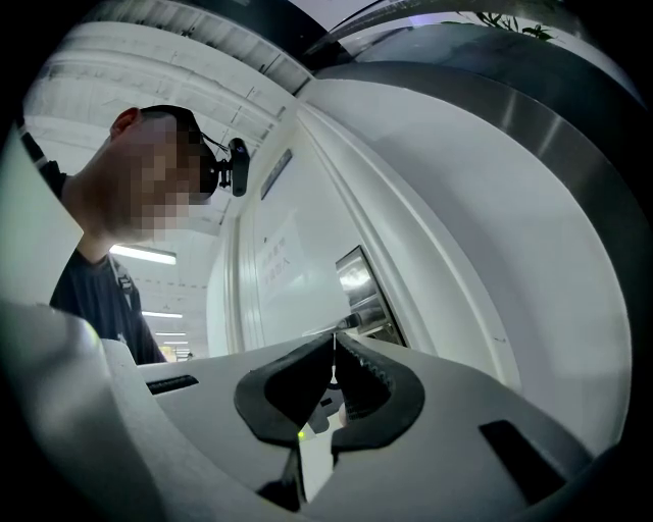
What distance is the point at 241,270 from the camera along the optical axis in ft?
2.431

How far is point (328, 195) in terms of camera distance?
380mm

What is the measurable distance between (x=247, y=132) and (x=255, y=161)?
0.909 feet

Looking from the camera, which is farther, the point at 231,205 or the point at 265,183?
the point at 231,205

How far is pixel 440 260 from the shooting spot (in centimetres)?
15.5

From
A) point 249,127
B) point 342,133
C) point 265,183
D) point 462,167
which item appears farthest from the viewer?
point 249,127

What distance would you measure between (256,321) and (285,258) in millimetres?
300

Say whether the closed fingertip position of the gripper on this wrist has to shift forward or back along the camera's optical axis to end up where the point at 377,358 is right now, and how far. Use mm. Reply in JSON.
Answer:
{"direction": "back", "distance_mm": 38}

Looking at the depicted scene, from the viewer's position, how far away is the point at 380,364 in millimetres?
63

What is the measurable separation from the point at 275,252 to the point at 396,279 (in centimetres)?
41.8

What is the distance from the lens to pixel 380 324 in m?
0.227

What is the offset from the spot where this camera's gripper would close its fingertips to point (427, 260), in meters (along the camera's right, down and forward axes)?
(0.123, -0.051, 0.062)

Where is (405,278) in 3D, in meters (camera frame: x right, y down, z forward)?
(0.100, 0.026, 0.192)

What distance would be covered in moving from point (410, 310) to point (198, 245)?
6.119 feet

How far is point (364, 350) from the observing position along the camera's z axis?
77mm

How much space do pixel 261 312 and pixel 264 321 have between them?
1.56 inches

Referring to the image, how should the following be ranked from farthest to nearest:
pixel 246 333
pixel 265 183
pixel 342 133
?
1. pixel 265 183
2. pixel 246 333
3. pixel 342 133

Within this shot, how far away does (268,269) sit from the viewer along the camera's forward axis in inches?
20.79

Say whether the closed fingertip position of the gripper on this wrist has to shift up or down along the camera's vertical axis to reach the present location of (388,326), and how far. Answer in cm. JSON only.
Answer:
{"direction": "down", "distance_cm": 5.2}

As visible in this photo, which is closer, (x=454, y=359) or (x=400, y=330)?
(x=454, y=359)

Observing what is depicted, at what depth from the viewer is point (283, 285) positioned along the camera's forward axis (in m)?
0.453

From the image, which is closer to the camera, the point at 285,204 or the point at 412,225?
the point at 412,225

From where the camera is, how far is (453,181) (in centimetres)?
16.7

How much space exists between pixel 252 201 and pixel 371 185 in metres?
0.799

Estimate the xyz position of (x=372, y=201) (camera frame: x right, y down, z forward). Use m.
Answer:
(0.070, -0.095, 0.240)

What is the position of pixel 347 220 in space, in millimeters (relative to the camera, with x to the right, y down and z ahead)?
(37, -82, 324)

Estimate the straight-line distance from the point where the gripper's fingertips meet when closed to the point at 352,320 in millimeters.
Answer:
116
